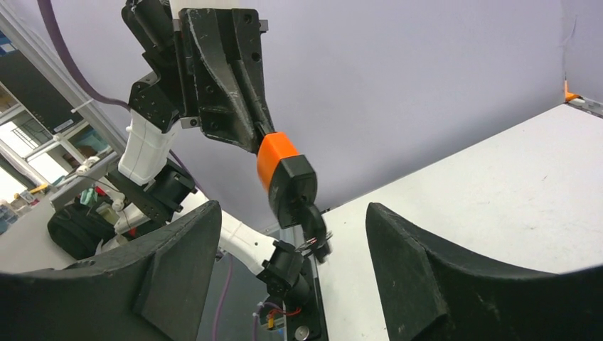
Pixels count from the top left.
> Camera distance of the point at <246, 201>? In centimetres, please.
About 88 centimetres.
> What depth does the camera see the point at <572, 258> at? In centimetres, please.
About 48 centimetres.
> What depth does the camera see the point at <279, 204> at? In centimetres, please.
About 18 centimetres.
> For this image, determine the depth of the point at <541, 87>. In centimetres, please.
About 77 centimetres.
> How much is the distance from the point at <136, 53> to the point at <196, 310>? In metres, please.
About 0.68 metres.
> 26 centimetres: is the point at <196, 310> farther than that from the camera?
No.
